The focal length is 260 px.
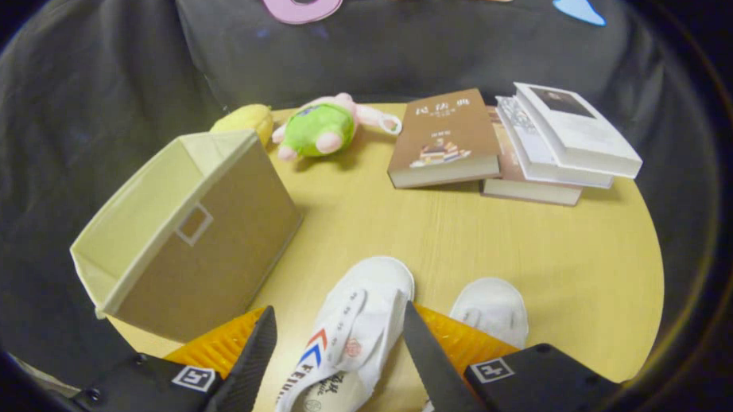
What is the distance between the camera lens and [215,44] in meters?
0.634

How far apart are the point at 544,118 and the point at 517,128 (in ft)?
0.188

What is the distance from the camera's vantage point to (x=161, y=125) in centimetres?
66.1

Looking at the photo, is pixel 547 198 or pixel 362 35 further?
pixel 362 35

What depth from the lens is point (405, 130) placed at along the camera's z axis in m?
0.464

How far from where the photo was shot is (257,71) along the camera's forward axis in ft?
2.392

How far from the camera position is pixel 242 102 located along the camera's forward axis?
84.4 centimetres

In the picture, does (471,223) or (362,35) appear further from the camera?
(362,35)

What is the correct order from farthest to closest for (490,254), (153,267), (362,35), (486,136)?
1. (362,35)
2. (486,136)
3. (490,254)
4. (153,267)

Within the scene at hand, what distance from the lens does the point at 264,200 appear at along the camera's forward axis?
1.024 feet

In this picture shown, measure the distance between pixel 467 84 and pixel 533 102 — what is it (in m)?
0.334

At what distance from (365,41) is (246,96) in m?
0.498

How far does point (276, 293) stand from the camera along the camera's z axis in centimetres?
30.5

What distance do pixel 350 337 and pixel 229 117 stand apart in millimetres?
588

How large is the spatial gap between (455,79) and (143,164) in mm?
1039

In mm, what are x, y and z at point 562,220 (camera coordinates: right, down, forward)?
(286, 22, 299)

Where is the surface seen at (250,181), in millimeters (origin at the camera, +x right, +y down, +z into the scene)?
(-136, -33, 283)

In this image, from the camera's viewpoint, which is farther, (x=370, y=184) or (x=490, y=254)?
(x=370, y=184)

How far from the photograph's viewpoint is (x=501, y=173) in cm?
33.6

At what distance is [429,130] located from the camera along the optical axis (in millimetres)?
427

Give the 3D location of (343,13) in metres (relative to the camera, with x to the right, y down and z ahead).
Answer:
(-0.046, -0.632, 0.548)

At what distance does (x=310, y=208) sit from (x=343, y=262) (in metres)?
0.126

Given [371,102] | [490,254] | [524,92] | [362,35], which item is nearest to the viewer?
[490,254]
